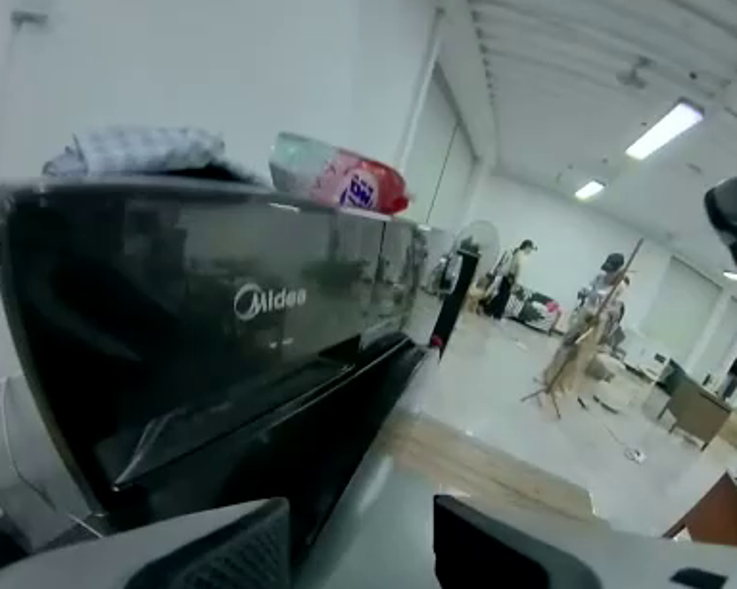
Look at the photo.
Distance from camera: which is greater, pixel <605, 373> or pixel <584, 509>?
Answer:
pixel <605, 373>
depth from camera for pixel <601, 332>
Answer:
2.20 m
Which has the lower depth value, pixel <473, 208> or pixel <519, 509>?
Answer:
pixel <519, 509>
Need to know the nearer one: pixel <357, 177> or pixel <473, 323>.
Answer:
pixel <357, 177>
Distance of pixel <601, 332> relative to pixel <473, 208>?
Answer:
3.68 m
